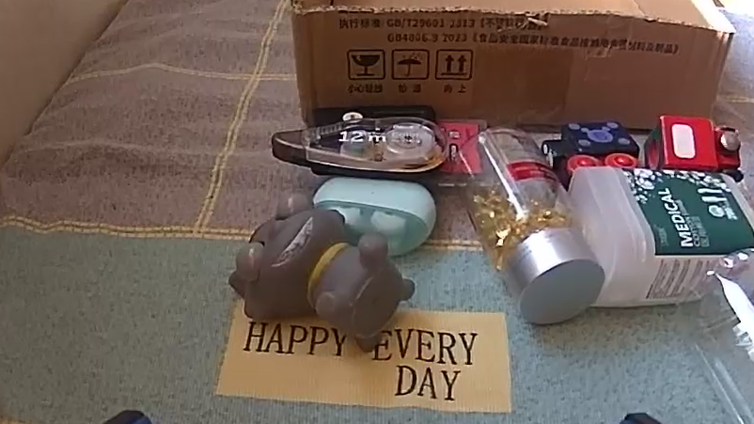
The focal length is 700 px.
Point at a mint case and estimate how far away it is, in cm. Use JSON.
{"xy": [385, 214], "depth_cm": 32.9}
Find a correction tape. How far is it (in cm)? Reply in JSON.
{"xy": [367, 144], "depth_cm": 35.0}
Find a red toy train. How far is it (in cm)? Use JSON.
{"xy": [686, 144], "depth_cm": 32.8}
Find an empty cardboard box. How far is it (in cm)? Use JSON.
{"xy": [512, 50], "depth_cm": 37.2}
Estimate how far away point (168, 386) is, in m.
0.282
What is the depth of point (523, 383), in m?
0.286
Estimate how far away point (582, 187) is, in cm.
31.5
